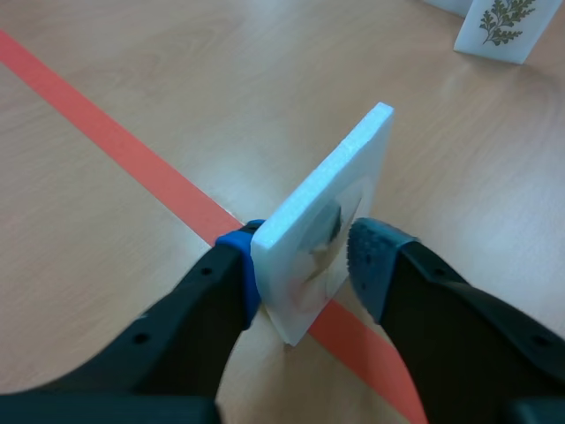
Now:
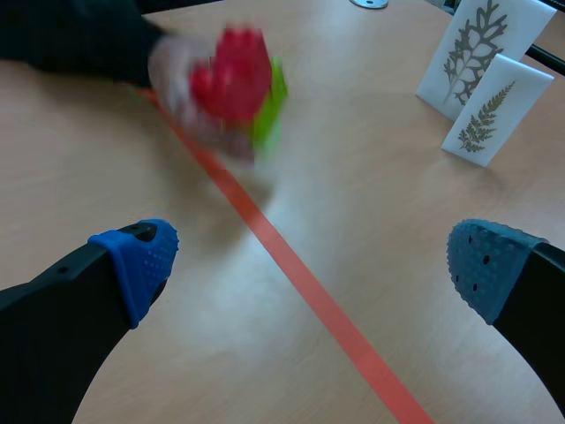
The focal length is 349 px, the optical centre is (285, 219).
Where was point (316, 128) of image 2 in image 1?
[270, 52]
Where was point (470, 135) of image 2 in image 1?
[499, 17]
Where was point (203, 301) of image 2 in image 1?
hidden
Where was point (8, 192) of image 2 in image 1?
out of view
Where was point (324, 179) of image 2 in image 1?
[298, 121]
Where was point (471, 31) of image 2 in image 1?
out of view
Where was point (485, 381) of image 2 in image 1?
out of view
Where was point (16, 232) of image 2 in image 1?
out of view
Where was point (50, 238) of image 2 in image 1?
out of view
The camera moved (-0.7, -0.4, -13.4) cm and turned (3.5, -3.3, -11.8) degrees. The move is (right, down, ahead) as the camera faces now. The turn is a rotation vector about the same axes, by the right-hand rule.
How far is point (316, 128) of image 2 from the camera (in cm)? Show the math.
Same point in image 1: (270, 52)
Lens distortion: small
Corrected for the turn = (270, 52) rotated by (-3.5, 3.3, 11.8) degrees = (322, 80)
Disparity in y = 80 - 128 = -48 px
Pixels from centre = 80 - 219 = -139 px
Depth = (focal length * move down - pixels from centre * move ahead) / disparity = (349 * (-0.4) - (-139) * (-13.4)) / (-48) = (-139.6 - 1862.6) / (-48) = -2002.2 / (-48) = 41.7 cm
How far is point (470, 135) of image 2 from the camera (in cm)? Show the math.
Same point in image 1: (499, 17)
Lens distortion: small
Corrected for the turn = (499, 17) rotated by (-3.5, 3.3, 11.8) degrees = (556, 87)
Disparity in x = 556 - 470 = 86 px
Pixels from centre = 556 - 285 = 271 px
Depth = (focal length * move right - pixels from centre * move ahead) / disparity = (349 * (-0.7) - 271 * (-13.4)) / 86 = (-244.3 - (-3631.4)) / 86 = 3387.1 / 86 = 39.4 cm
